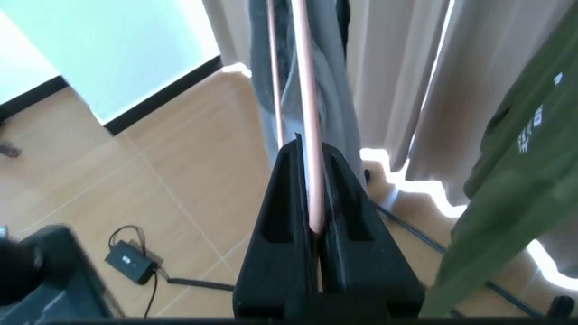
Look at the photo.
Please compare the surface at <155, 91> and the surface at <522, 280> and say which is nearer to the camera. surface at <522, 280>
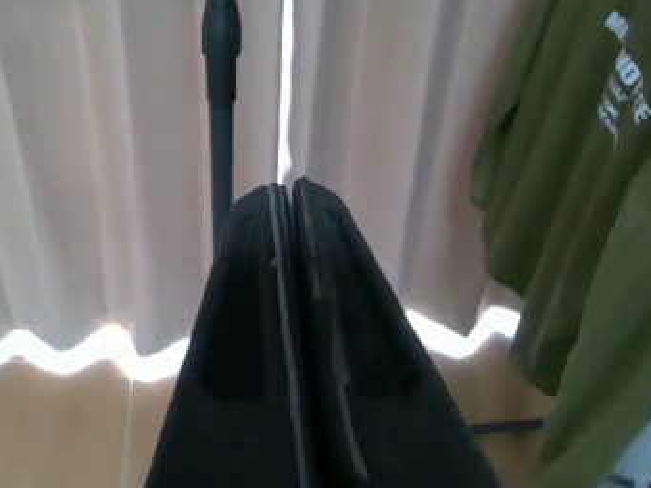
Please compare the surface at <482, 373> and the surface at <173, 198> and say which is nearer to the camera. surface at <173, 198>
